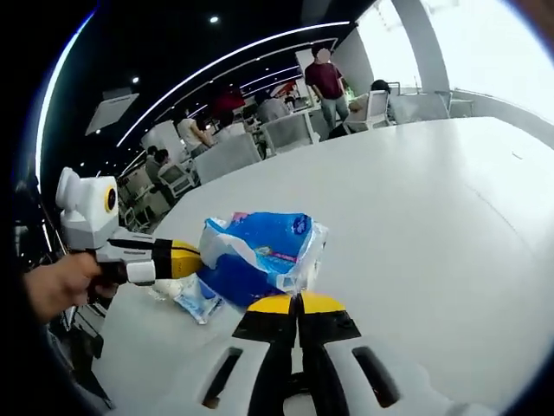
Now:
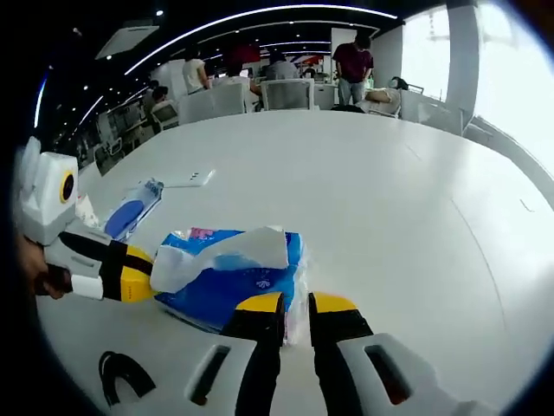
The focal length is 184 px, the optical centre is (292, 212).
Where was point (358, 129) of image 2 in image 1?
[371, 147]
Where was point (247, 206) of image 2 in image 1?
[336, 231]
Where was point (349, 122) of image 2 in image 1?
[360, 143]
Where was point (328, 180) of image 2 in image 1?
[377, 196]
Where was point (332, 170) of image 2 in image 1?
[375, 188]
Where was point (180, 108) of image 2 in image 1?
[195, 168]
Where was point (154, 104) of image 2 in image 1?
[158, 168]
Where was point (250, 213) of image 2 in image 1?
[342, 234]
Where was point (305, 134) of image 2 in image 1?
[335, 166]
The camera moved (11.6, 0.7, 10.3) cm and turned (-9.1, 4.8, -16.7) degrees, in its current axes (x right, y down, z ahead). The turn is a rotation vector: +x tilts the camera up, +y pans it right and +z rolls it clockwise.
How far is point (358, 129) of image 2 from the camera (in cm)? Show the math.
Same point in image 1: (371, 147)
Lens distortion: too large to triangulate
Estimated depth ≈ 52.3 cm
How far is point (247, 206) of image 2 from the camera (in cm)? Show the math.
Same point in image 1: (336, 231)
Lens distortion: small
With the camera's turn undone = (336, 231) rotated by (9.1, -4.8, 16.7) degrees = (317, 211)
Disparity in x = 317 - 247 = 70 px
Pixels from centre = 317 - 292 = 25 px
Depth = (focal length * move right - pixels from centre * move ahead) / disparity = (184 * 11.6 - 25 * 10.3) / 70 = (2134.4 - 257.5) / 70 = 1876.9 / 70 = 26.8 cm
